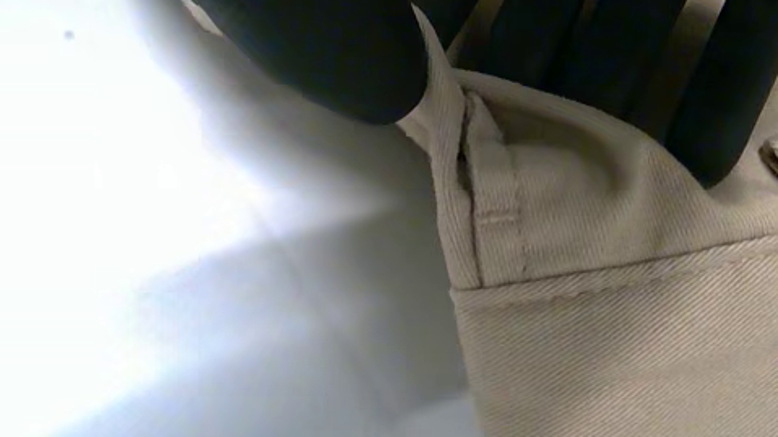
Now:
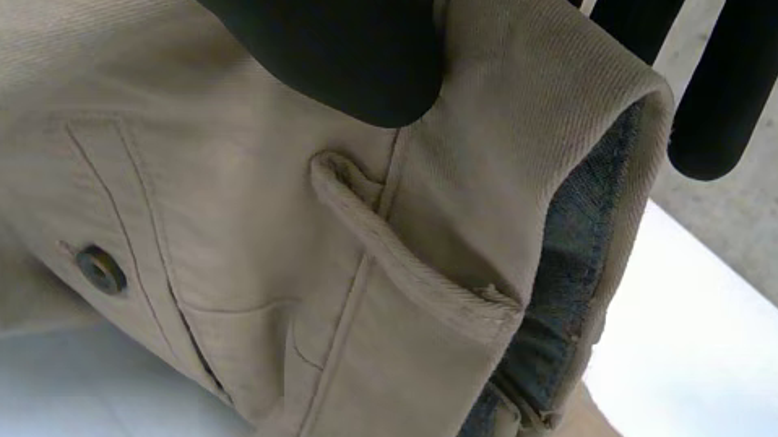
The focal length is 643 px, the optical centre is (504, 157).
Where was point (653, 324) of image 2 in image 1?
out of view
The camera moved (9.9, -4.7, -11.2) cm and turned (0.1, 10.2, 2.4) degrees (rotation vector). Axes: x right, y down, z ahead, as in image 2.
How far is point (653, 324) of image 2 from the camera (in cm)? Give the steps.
Match in image 1: out of view, so can't triangulate
Estimated depth: about 49.3 cm
